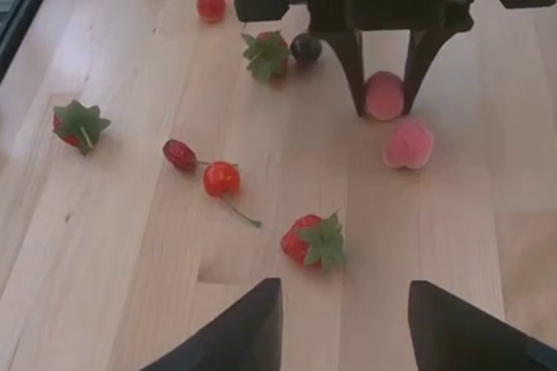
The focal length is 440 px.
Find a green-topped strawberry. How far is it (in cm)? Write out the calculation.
Pixel: (79, 122)
Edges: (64, 141), (86, 109)
Span in the image = sqrt((86 - 64)^2 + (141 - 109)^2) = 39 px
True span ≈ 3.0 cm
Depth = focal length * true span / span in the image = 440 * 3.0 / 39 = 33.8 cm
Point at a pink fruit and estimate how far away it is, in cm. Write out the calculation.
Pixel: (407, 150)
Edges: (399, 167), (422, 122)
Span in the image = sqrt((422 - 399)^2 + (167 - 122)^2) = 51 px
True span ≈ 3.2 cm
Depth = focal length * true span / span in the image = 440 * 3.2 / 51 = 27.6 cm
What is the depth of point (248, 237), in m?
0.293
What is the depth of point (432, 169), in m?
0.297
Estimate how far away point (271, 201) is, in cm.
30.3
